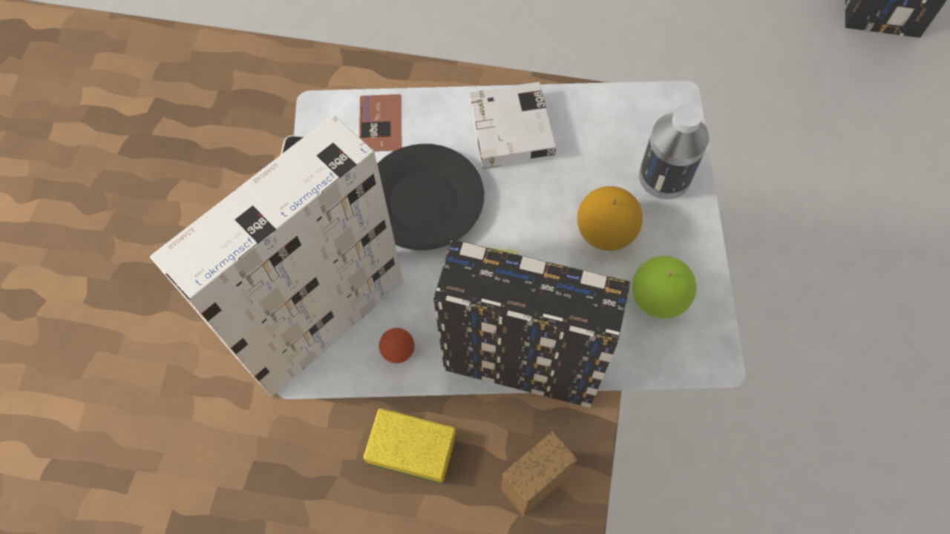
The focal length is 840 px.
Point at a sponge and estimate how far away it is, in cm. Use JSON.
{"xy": [410, 446], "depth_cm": 87.5}
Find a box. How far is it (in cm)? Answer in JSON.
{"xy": [290, 255], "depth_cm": 74.1}
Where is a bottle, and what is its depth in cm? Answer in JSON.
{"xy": [674, 153], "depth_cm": 94.0}
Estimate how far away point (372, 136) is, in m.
1.067
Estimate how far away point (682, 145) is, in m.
0.934
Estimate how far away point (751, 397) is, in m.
1.878
